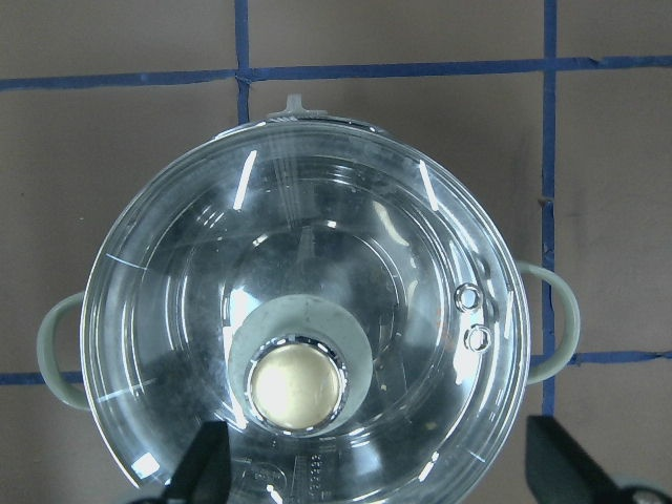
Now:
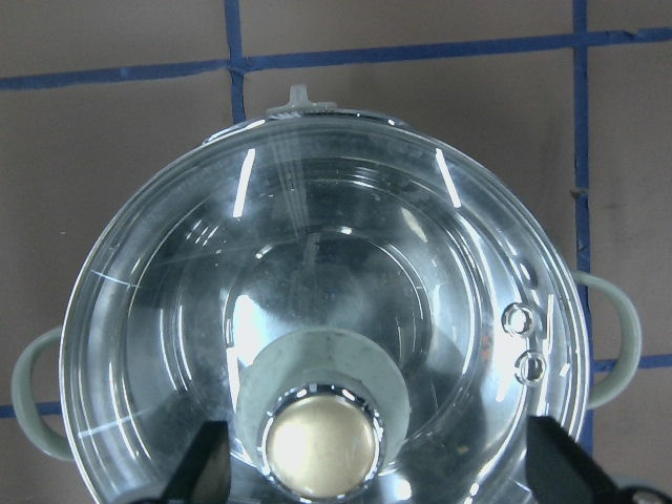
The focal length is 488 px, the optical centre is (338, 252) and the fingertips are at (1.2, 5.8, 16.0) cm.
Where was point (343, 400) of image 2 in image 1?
[316, 350]
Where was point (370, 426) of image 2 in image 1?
[336, 372]
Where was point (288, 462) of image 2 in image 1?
[266, 398]
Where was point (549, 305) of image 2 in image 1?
[499, 289]
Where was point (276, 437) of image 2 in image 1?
[259, 378]
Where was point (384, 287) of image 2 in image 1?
[365, 276]
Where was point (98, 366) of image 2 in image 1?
[112, 326]
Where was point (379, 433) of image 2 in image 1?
[344, 380]
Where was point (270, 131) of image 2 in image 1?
[269, 131]
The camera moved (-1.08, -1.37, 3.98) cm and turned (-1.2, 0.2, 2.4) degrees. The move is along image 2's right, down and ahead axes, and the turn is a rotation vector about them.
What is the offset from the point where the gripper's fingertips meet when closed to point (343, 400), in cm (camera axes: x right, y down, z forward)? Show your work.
In image 1: (316, 350)
Lens distortion: small
Corrected for the turn = (316, 350) rotated by (1.2, -0.2, -2.4) degrees = (318, 340)
Shift in y = 340 - 400 = -60 px
Pixels from centre = 340 - 252 = 88 px
Depth = (focal length * move down - pixels from centre * move ahead) / shift = (488 * (-1.37) - 88 * 3.98) / (-60) = (-668.56 - 350.24) / (-60) = -1018.8 / (-60) = 17.0 cm
Right of the camera = (x - centre x) * depth / focal length = (343 - 338) * 17.0 / 488 = 0.2 cm
Down from the camera = (y - centre y) * depth / focal length = (400 - 252) * 17.0 / 488 = 5.2 cm
Offset = (right, down, depth) - fingertips = (0.2, 5.2, 17.0) - (1.2, 5.8, 16.0) = (-1.0, -0.6, 1.0) cm
Between the fingers? maybe
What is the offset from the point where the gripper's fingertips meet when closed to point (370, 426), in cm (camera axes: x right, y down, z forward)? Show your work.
In image 1: (336, 372)
Lens distortion: small
Corrected for the turn = (336, 372) rotated by (1.2, -0.2, -2.4) degrees = (339, 361)
Shift in y = 361 - 426 = -65 px
Pixels from centre = 361 - 252 = 109 px
Depth = (focal length * move down - pixels from centre * move ahead) / shift = (488 * (-1.37) - 109 * 3.98) / (-65) = (-668.56 - 433.82) / (-65) = -1102.38 / (-65) = 17.0 cm
Right of the camera = (x - centre x) * depth / focal length = (370 - 338) * 17.0 / 488 = 1.1 cm
Down from the camera = (y - centre y) * depth / focal length = (426 - 252) * 17.0 / 488 = 6.1 cm
Offset = (right, down, depth) - fingertips = (1.1, 6.1, 17.0) - (1.2, 5.8, 16.0) = (-0.1, 0.3, 1.0) cm
Between the fingers? maybe
